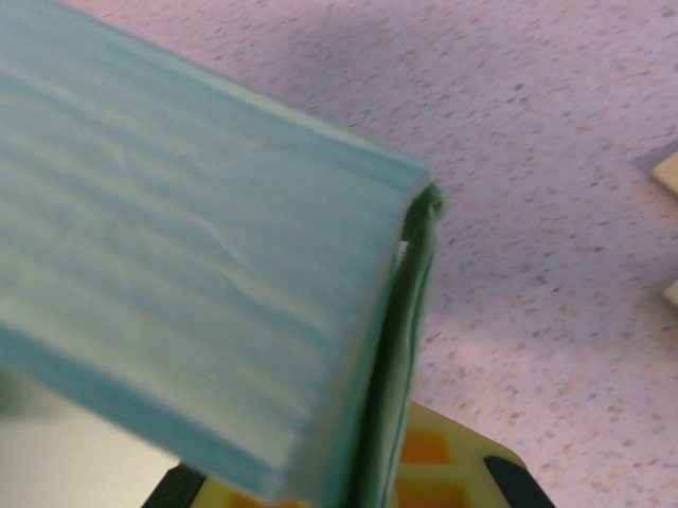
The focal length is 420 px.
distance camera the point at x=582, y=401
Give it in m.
around 0.173 m
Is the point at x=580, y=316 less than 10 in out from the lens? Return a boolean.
true
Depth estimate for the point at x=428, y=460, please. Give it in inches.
around 2.8 in
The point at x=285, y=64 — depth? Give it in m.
around 0.274 m
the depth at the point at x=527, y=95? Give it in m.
around 0.217 m
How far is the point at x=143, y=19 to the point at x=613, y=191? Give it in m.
around 0.358 m
